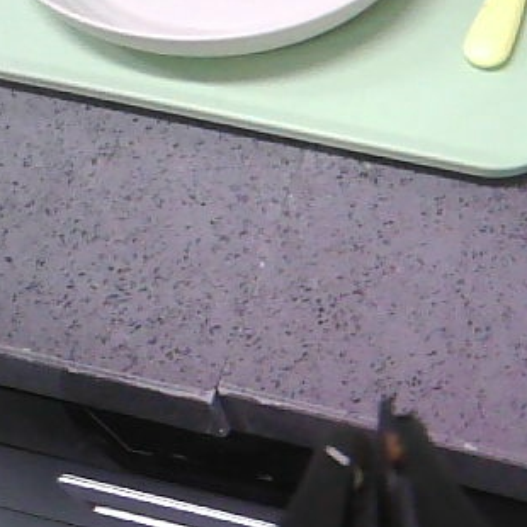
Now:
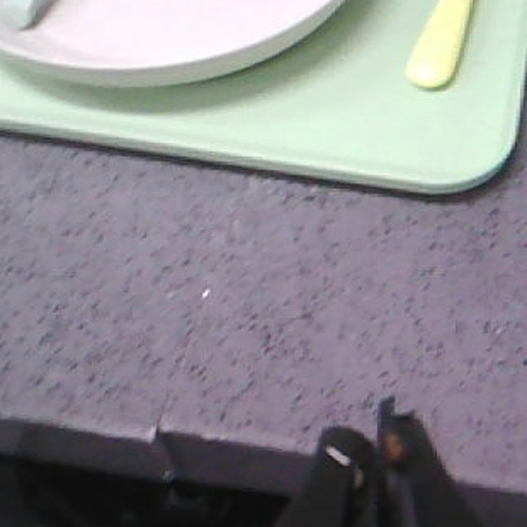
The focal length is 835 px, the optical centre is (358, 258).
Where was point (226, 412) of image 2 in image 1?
[281, 380]
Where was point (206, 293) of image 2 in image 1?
[262, 264]
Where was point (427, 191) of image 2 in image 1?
[480, 174]
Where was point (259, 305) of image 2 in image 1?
[313, 278]
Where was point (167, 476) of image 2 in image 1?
[222, 433]
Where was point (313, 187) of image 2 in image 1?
[367, 164]
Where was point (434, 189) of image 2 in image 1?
[487, 172]
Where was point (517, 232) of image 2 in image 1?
out of view
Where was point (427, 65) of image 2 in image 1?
[484, 43]
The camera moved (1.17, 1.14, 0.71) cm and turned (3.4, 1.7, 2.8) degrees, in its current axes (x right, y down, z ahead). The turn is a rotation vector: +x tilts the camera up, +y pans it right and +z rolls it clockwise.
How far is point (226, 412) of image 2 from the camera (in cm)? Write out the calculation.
In image 1: (281, 380)
Lens distortion: small
Corrected for the turn = (281, 380) rotated by (-3.4, -1.7, -2.8) degrees = (262, 436)
Parallax in x = 262 - 226 = 36 px
Pixels from centre = 262 - 358 = -96 px
Depth = (focal length * move right - pixels from centre * move ahead) / parallax = (835 * 1.17 - (-96) * 0.71) / 36 = (976.95 - (-68.16)) / 36 = 1045.11 / 36 = 29.0 cm
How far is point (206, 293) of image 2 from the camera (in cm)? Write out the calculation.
In image 1: (262, 264)
Lens distortion: small
Corrected for the turn = (262, 264) rotated by (-3.4, -1.7, -2.8) degrees = (238, 319)
Parallax in x = 238 - 206 = 32 px
Pixels from centre = 238 - 358 = -120 px
Depth = (focal length * move right - pixels from centre * move ahead) / parallax = (835 * 1.17 - (-120) * 0.71) / 32 = (976.95 - (-85.2)) / 32 = 1062.15 / 32 = 33.2 cm
